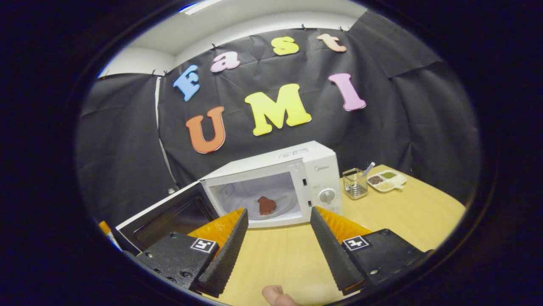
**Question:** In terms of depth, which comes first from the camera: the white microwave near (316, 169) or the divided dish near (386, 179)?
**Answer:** white microwave

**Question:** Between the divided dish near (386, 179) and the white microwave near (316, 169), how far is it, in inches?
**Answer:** 17.3

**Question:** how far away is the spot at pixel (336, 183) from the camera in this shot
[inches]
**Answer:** 12.8

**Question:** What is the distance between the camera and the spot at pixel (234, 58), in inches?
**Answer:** 28.7

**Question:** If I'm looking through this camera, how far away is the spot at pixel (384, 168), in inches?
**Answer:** 23.8

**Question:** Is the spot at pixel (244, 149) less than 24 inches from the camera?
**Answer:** no

